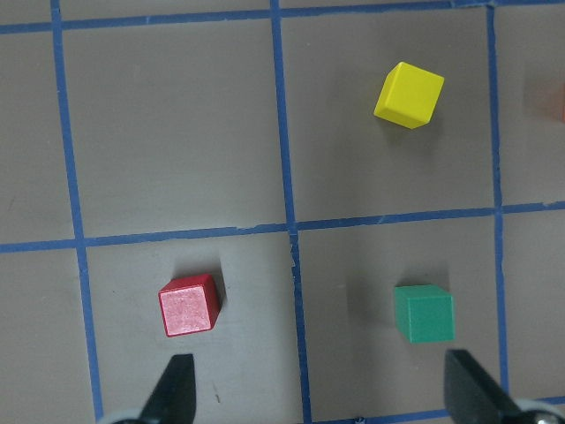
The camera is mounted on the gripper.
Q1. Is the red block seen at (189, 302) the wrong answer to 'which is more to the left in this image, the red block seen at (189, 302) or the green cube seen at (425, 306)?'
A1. No

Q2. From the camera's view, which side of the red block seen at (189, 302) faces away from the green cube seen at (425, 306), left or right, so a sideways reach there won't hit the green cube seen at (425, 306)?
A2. Left

